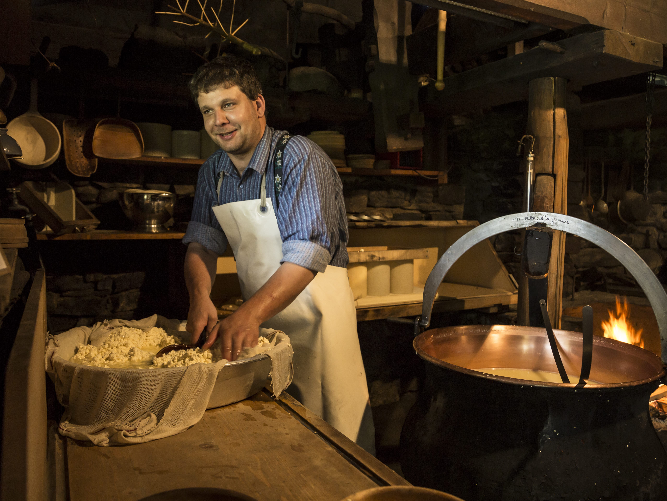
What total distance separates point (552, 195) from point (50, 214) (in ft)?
9.69

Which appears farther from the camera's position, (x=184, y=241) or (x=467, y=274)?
(x=467, y=274)

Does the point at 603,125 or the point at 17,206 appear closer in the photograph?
the point at 17,206

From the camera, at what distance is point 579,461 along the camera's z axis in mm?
1643

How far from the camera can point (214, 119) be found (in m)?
2.03

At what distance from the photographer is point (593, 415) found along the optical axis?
1.66 m

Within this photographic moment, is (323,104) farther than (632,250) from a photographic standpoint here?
Yes

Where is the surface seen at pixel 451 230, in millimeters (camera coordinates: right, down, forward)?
(1101, -185, 4842)

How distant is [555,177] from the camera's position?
3.13 metres

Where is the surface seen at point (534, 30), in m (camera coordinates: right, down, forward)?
(1.08, -1.17, 2.78)

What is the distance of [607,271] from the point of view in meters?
5.44

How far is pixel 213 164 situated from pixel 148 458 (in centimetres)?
150

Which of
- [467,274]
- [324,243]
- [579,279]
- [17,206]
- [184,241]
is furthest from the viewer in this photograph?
[579,279]

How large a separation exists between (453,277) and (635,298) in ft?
5.51

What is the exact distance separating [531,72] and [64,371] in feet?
9.43

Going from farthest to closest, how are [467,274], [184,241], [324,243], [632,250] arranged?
[467,274]
[184,241]
[324,243]
[632,250]

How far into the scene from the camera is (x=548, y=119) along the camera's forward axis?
309 centimetres

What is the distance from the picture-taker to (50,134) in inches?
130

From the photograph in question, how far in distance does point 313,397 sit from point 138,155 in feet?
6.96

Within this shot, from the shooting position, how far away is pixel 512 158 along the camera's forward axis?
4.81 metres

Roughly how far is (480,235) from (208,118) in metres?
1.16

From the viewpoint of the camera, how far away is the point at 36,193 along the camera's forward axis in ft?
10.1

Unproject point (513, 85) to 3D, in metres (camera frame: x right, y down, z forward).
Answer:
(1.14, -1.04, 3.30)
